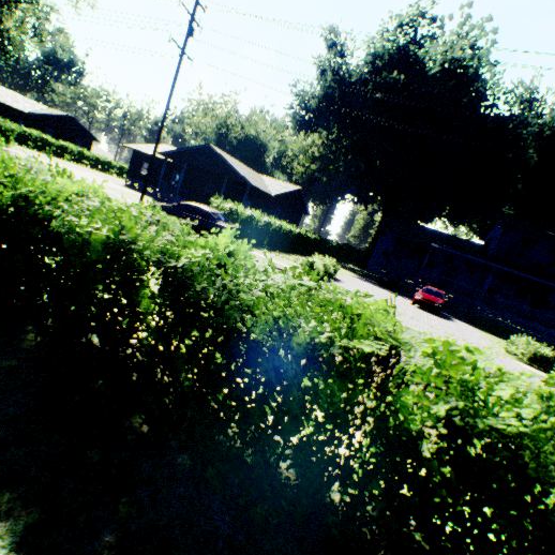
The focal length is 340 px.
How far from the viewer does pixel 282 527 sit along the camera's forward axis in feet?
8.56

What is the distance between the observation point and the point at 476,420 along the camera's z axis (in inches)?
74.9

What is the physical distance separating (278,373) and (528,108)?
6446cm

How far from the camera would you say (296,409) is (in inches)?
90.6

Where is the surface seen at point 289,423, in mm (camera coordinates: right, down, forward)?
(77, 983, 2269)

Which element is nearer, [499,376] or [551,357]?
[499,376]

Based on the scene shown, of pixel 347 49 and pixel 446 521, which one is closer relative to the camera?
pixel 446 521

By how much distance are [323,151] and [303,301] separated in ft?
219

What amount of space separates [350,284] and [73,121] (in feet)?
183

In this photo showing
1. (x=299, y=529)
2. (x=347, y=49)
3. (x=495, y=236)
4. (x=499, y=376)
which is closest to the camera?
(x=499, y=376)

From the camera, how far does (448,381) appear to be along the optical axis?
6.95 ft

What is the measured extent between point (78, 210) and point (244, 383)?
2322mm

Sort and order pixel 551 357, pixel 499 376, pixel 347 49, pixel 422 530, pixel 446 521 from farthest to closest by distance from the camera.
pixel 347 49 → pixel 551 357 → pixel 499 376 → pixel 446 521 → pixel 422 530

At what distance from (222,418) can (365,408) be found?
1088mm

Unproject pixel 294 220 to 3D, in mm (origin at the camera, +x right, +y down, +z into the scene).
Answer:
(1942, -7045, 42994)

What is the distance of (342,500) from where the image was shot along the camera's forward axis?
224cm

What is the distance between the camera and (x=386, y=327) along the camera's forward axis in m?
2.64

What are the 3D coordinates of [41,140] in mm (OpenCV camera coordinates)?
(-31485, -18071, 44924)

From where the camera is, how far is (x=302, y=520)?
2.52 m

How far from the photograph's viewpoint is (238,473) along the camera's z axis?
103 inches

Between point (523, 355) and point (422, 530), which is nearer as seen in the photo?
point (422, 530)

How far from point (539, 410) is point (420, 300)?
2369 cm

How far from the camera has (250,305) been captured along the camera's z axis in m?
2.54
